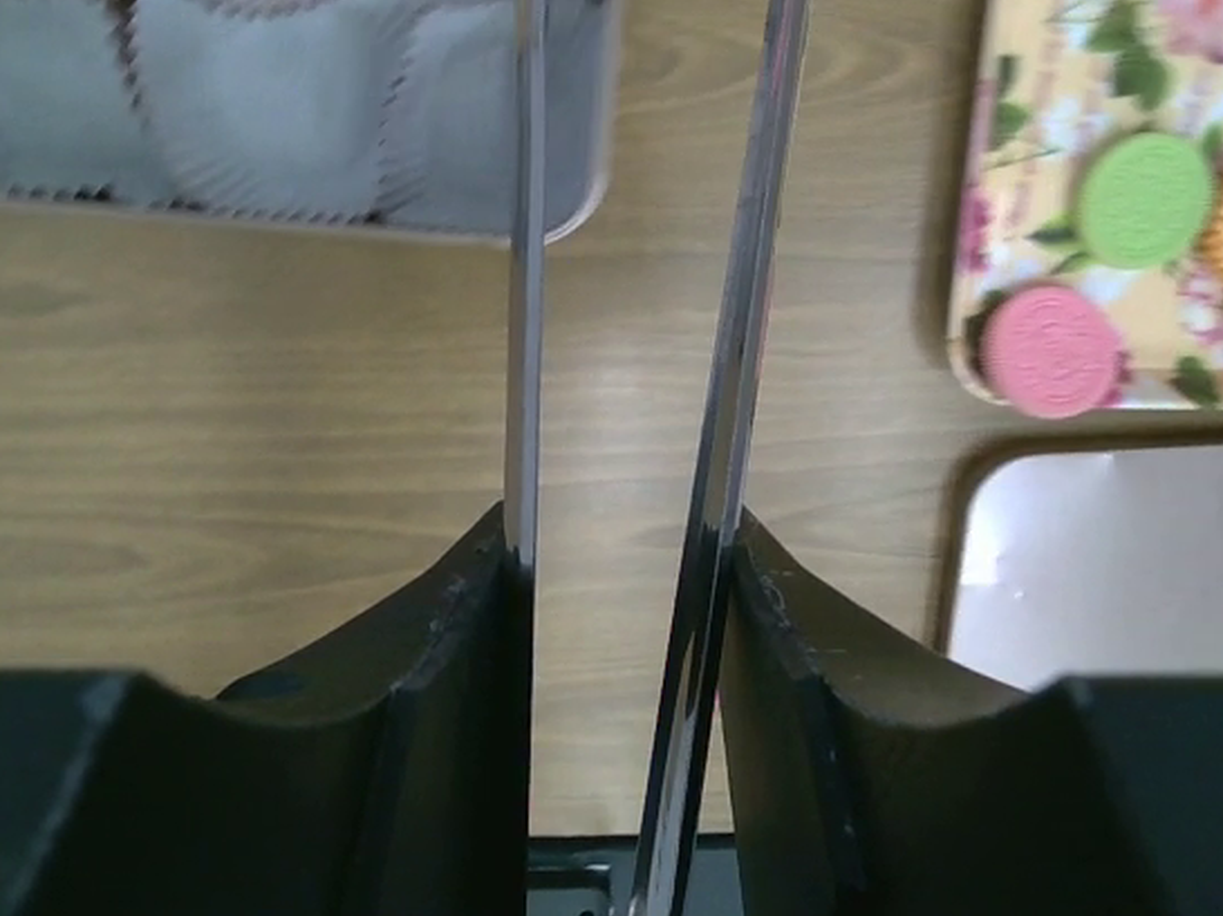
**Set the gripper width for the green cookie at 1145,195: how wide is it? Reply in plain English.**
Maybe 4.5 cm.

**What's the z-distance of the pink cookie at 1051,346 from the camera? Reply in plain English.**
It's roughly 29.1 cm from the lens.

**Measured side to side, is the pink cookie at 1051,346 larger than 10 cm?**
No

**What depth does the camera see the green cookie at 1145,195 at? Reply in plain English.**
The camera is 28.3 cm from the green cookie at 1145,195.

